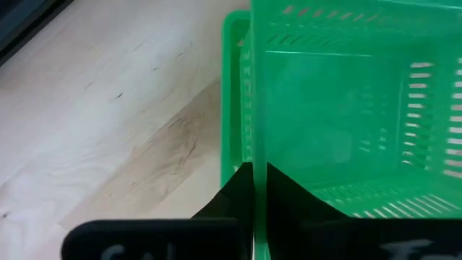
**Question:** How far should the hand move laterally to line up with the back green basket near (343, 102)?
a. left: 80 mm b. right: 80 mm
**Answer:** b

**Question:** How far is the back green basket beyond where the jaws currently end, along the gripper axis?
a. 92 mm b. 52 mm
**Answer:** a

